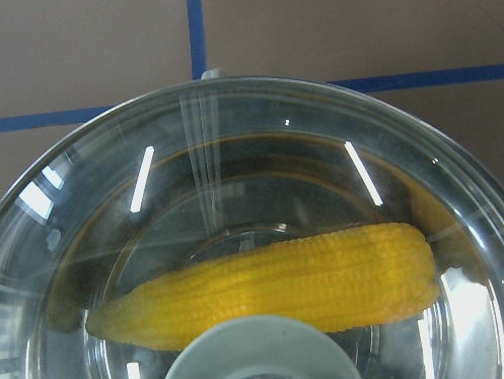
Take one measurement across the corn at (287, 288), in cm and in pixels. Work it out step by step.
Real size: about 17.7 cm
Opposite edges: (86, 323), (433, 264)
Apparent size = sqrt((433 - 86)^2 + (323 - 264)^2) = 352 px
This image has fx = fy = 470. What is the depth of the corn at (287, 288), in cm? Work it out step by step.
Distance from the camera = focal length * real size / apparent size = 470 * 17.7 / 352 = 23.6 cm
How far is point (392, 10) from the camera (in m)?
0.313
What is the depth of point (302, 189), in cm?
24.8
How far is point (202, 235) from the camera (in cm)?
26.7
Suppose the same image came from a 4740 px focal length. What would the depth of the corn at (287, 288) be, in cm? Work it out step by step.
Distance from the camera = focal length * real size / apparent size = 4740 * 17.7 / 352 = 238.3 cm
